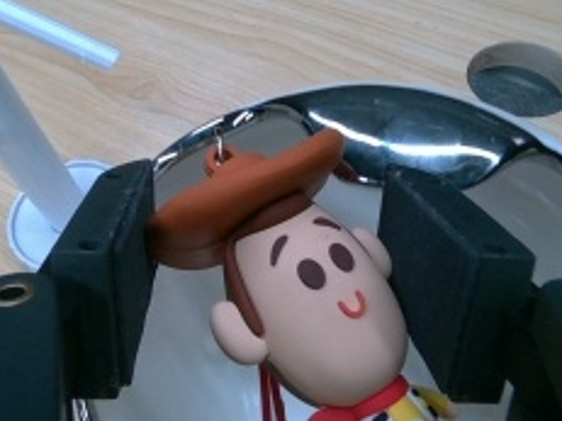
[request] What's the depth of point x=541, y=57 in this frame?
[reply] 28 cm
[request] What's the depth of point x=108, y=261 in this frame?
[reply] 7 cm
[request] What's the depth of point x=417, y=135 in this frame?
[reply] 11 cm
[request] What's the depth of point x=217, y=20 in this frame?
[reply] 30 cm
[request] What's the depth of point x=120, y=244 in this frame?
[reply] 8 cm
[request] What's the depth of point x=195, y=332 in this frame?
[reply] 17 cm
